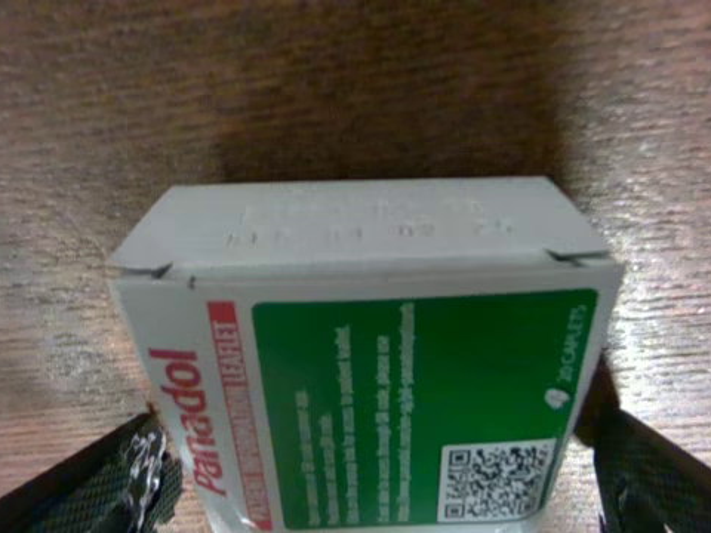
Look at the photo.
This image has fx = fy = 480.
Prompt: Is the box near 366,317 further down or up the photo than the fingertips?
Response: Up.

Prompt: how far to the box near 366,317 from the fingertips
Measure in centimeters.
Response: 5.7 cm.

